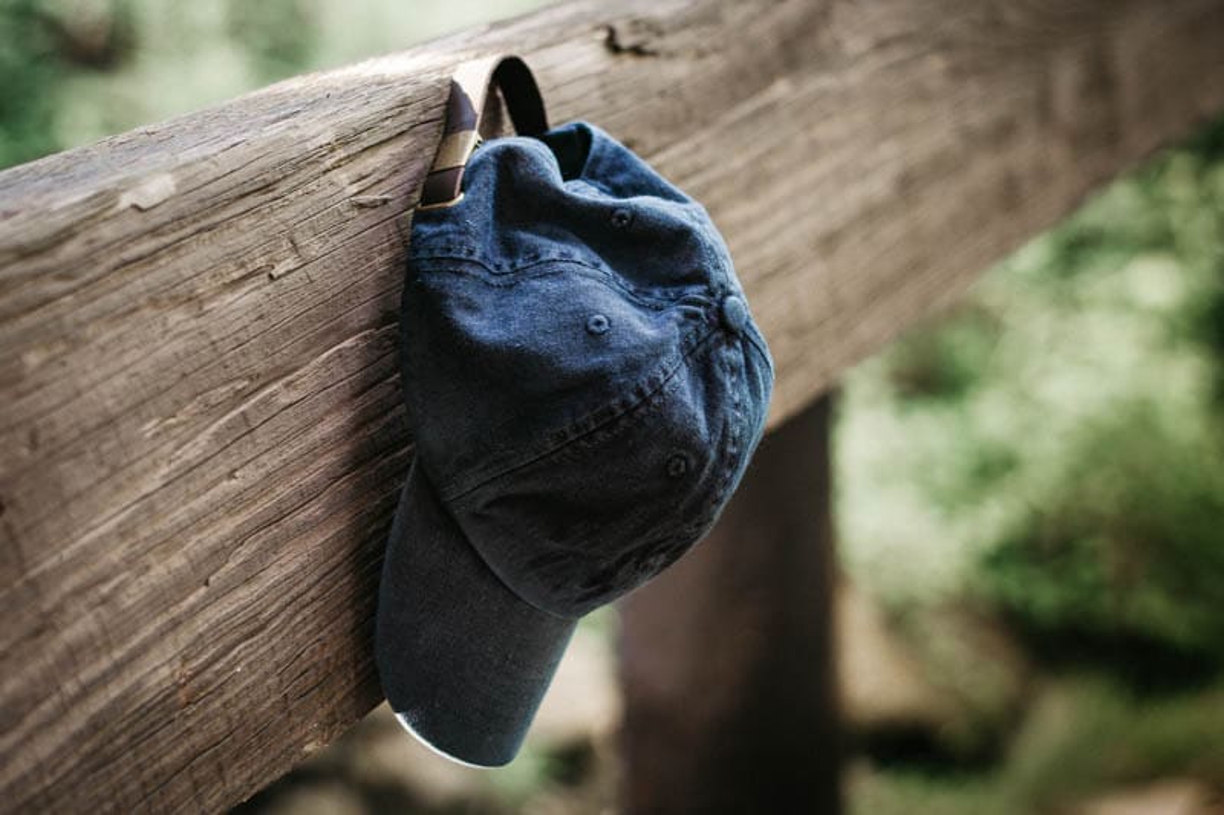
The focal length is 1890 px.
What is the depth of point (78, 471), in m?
0.602
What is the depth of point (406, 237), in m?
0.718
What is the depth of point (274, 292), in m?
0.664
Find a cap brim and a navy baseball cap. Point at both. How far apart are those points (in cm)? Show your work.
Cap brim: at (458, 638), depth ≈ 72.6 cm
Navy baseball cap: at (554, 421), depth ≈ 67.8 cm
Difference in the image plane ≈ 9.2 cm
Depth difference = 72.6 - 67.8 = 4.8 cm
Straight-line distance = √(difference in the image plane² + depth difference²) = √(9.2² + 4.8²) = 10.4 cm
